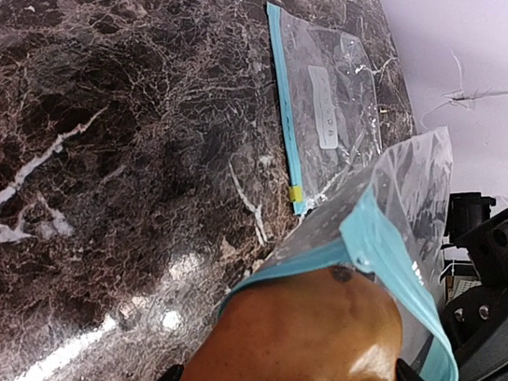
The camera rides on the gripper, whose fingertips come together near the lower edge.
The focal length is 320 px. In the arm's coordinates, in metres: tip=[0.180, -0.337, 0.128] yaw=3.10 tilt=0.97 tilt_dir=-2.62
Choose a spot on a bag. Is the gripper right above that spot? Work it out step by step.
Bag: at (331, 127)
Going straight down, the gripper lands at: (131, 311)
Error right in the picture ~ 0.208 m
Error up in the picture ~ 0.149 m
Picture right, in the arm's axes = (cos(yaw), sin(yaw)) = (cos(3.10), sin(3.10)) = (-0.999, 0.042)
Picture up, in the arm's axes = (-sin(yaw), cos(yaw)) = (-0.042, -0.999)
Move = error right * picture right + error up * picture up = 0.208 * (-0.999, 0.042) + 0.149 * (-0.042, -0.999) = (-0.214, -0.140) m
New position = tip + move = (0.180, -0.337) + (-0.214, -0.140) = (-0.034, -0.477) m
Distance to move = sqrt((-0.214)**2 + (-0.140)**2) = 0.256 m
Lined up (within 0.02 m)? 0.256 >= 0.02, so no
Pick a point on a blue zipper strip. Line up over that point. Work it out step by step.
Blue zipper strip: at (291, 144)
Going straight down, the gripper lands at: (131, 311)
Error right in the picture ~ 0.145 m
Error up in the picture ~ 0.119 m
Picture right, in the arm's axes = (cos(yaw), sin(yaw)) = (cos(3.10), sin(3.10)) = (-0.999, 0.042)
Picture up, in the arm's axes = (-sin(yaw), cos(yaw)) = (-0.042, -0.999)
Move = error right * picture right + error up * picture up = 0.145 * (-0.999, 0.042) + 0.119 * (-0.042, -0.999) = (-0.150, -0.113) m
New position = tip + move = (0.180, -0.337) + (-0.150, -0.113) = (0.030, -0.450) m
Distance to move = sqrt((-0.150)**2 + (-0.113)**2) = 0.188 m
Lined up before moving (within 0.02 m)? 0.188 >= 0.02, so no
